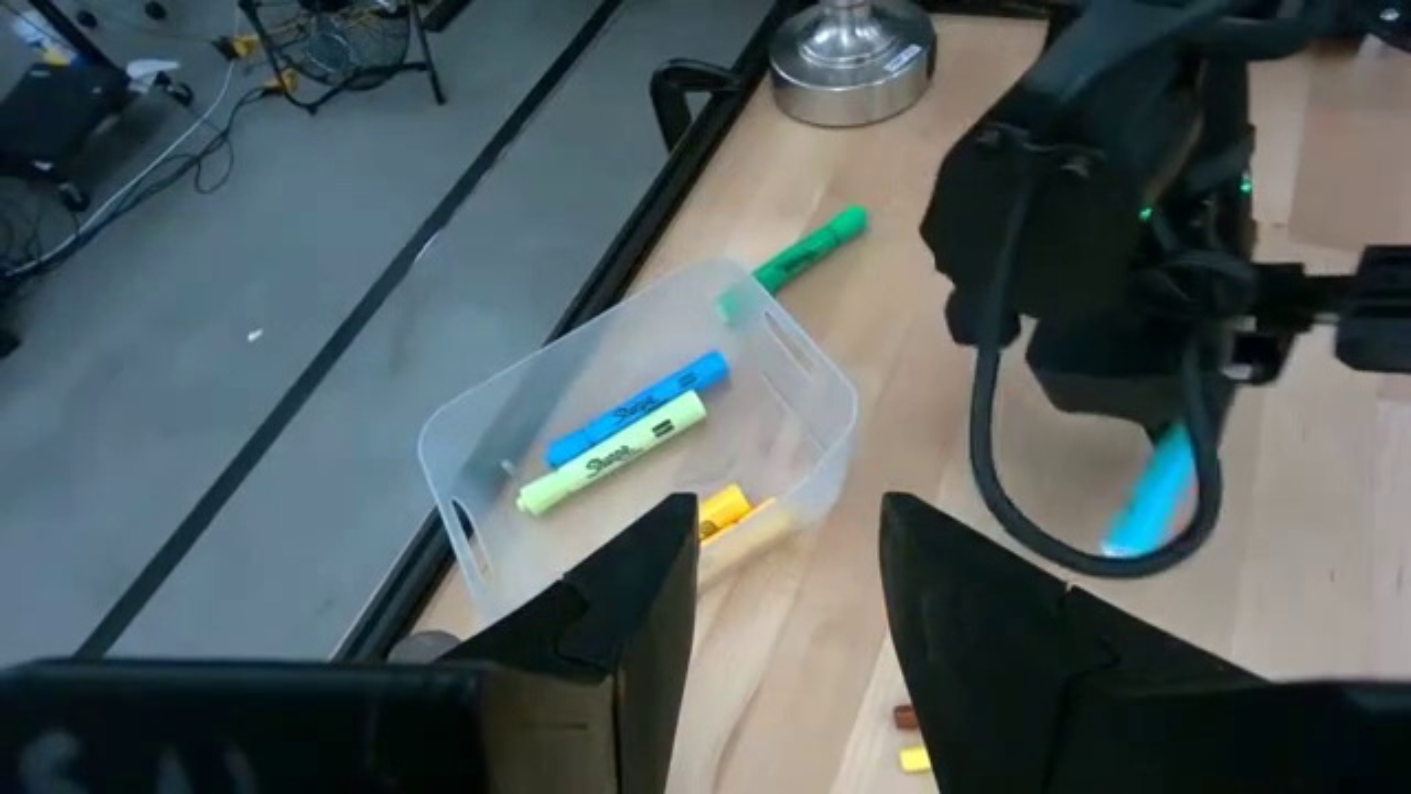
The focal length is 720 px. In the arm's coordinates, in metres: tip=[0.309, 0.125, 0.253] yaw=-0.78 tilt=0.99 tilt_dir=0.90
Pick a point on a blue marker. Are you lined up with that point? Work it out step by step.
Blue marker: pixel (708, 371)
Spot straight below the gripper: (838, 784)
Offset right in the picture ~ -0.054 m
Offset up in the picture ~ 0.221 m
Picture right, in the arm's axes = (cos(yaw), sin(yaw)) = (cos(-0.78), sin(-0.78)) = (0.711, -0.703)
Picture up, in the arm's axes = (-sin(yaw), cos(yaw)) = (0.703, 0.711)
Move = offset right * picture right + offset up * picture up = -0.054 * (0.711, -0.703) + 0.221 * (0.703, 0.711) = (0.117, 0.195) m
Goal = tip + move = (0.309, 0.125) + (0.117, 0.195) = (0.426, 0.320) m
Length of the move = sqrt(0.117**2 + 0.195**2) = 0.227 m
Lined up (within 0.02 m)? 0.227 >= 0.02, so no
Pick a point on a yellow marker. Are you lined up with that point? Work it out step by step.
Yellow marker: pixel (728, 506)
Spot straight below the gripper: (838, 784)
Offset right in the picture ~ -0.044 m
Offset up in the picture ~ 0.132 m
Picture right, in the arm's axes = (cos(yaw), sin(yaw)) = (cos(-0.78), sin(-0.78)) = (0.711, -0.703)
Picture up, in the arm's axes = (-sin(yaw), cos(yaw)) = (0.703, 0.711)
Move = offset right * picture right + offset up * picture up = -0.044 * (0.711, -0.703) + 0.132 * (0.703, 0.711) = (0.062, 0.125) m
Goal = tip + move = (0.309, 0.125) + (0.062, 0.125) = (0.371, 0.250) m
Length of the move = sqrt(0.062**2 + 0.125**2) = 0.140 m
Lined up (within 0.02 m)? 0.140 >= 0.02, so no
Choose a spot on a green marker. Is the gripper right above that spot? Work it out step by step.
Green marker: pixel (677, 415)
Spot straight below the gripper: (838, 784)
Offset right in the picture ~ -0.073 m
Offset up in the picture ~ 0.191 m
Picture right, in the arm's axes = (cos(yaw), sin(yaw)) = (cos(-0.78), sin(-0.78)) = (0.711, -0.703)
Picture up, in the arm's axes = (-sin(yaw), cos(yaw)) = (0.703, 0.711)
Move = offset right * picture right + offset up * picture up = -0.073 * (0.711, -0.703) + 0.191 * (0.703, 0.711) = (0.082, 0.187) m
Goal = tip + move = (0.309, 0.125) + (0.082, 0.187) = (0.391, 0.312) m
Length of the move = sqrt(0.082**2 + 0.187**2) = 0.204 m
Lined up (within 0.02 m)? 0.204 >= 0.02, so no
